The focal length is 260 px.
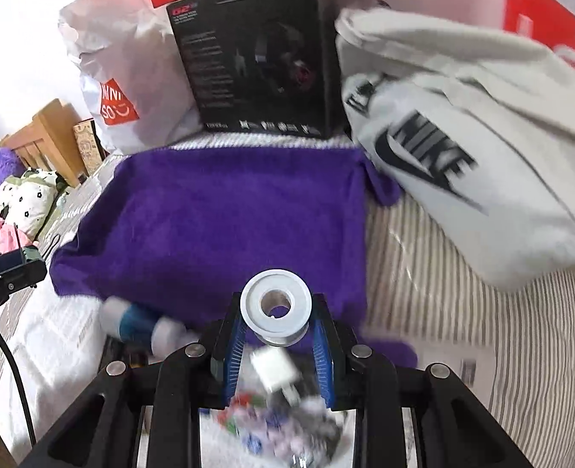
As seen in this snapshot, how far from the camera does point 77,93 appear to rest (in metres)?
0.54

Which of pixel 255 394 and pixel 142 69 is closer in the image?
pixel 255 394

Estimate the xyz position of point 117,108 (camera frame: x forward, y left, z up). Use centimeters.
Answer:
(30.1, 25.4, 19.0)

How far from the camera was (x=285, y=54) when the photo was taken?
266mm

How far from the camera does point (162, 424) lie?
1.67 inches

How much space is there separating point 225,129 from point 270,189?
0.17m

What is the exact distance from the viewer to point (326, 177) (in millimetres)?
283

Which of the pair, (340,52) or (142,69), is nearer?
(340,52)

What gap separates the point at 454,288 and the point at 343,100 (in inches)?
9.96

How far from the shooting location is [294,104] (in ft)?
1.06

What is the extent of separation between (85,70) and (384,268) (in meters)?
0.45

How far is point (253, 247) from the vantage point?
0.25 metres

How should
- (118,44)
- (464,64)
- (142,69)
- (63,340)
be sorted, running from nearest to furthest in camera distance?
(464,64) → (63,340) → (118,44) → (142,69)

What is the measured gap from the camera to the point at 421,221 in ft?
0.83

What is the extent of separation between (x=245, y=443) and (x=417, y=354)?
0.463 ft

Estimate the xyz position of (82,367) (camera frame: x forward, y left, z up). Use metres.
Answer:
(0.185, 0.212, -0.139)

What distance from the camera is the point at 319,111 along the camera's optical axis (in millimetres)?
324

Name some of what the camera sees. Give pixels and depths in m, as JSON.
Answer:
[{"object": "white spool", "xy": [276, 307], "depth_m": 0.110}, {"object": "blue-and-white tube", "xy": [145, 322], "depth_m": 0.179}, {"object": "small white cube", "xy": [275, 369], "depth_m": 0.161}]
